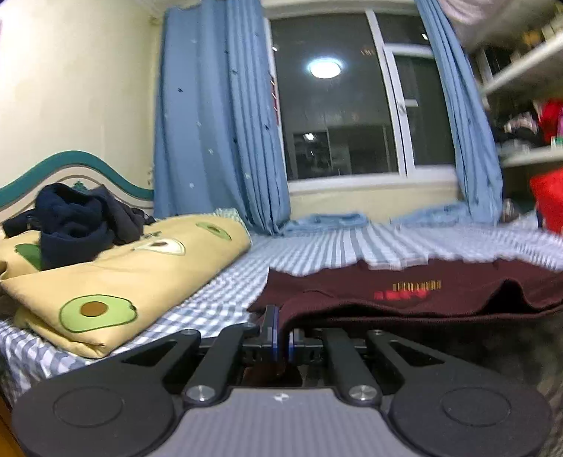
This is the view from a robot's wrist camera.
Question: Of the two, the checked bed near (212, 296) and the point at (325, 83), which is closest to the camera? Answer in a sentence.
Answer: The checked bed near (212, 296) is in front.

Question: Estimate depth: the point at (236, 267). Answer in a sentence.
Answer: Its depth is about 911 millimeters.

Question: Depth estimate for the point at (254, 92), please. Tell me briefly.
Answer: Estimated at 1553 millimeters.

